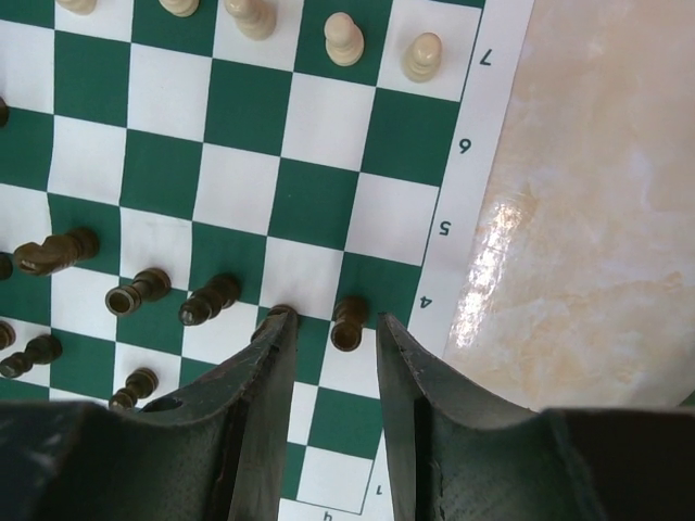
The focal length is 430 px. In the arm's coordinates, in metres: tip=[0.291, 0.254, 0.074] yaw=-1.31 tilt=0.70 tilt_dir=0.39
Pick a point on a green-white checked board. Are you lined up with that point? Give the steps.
Green-white checked board: at (213, 151)
Going straight down, the gripper lands at: (350, 284)
Offset right in the picture ~ -0.064 m
Offset up in the picture ~ 0.062 m
Picture right, in the arm's axes = (cos(yaw), sin(yaw)) = (cos(-1.31), sin(-1.31)) = (0.258, -0.966)
Picture up, in the arm's axes = (-sin(yaw), cos(yaw)) = (0.966, 0.258)
Move = offset right * picture right + offset up * picture up = -0.064 * (0.258, -0.966) + 0.062 * (0.966, 0.258) = (0.043, 0.078) m
Goal = tip + move = (0.291, 0.254) + (0.043, 0.078) = (0.334, 0.332) m
Length of the move = sqrt(0.043**2 + 0.078**2) = 0.089 m
Lined up (within 0.02 m)? 0.089 >= 0.02, so no
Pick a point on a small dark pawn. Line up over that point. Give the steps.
Small dark pawn: at (351, 314)
Going straight down, the gripper lands at: (350, 284)
Offset right in the picture ~ 0.002 m
Offset up in the picture ~ -0.011 m
Picture right, in the arm's axes = (cos(yaw), sin(yaw)) = (cos(-1.31), sin(-1.31)) = (0.258, -0.966)
Picture up, in the arm's axes = (-sin(yaw), cos(yaw)) = (0.966, 0.258)
Move = offset right * picture right + offset up * picture up = 0.002 * (0.258, -0.966) + (-0.011) * (0.966, 0.258) = (-0.010, -0.005) m
Goal = tip + move = (0.291, 0.254) + (-0.010, -0.005) = (0.281, 0.249) m
Length of the move = sqrt((-0.010)**2 + (-0.005)**2) = 0.011 m
Lined up before moving (within 0.02 m)? 0.011 < 0.02, so yes
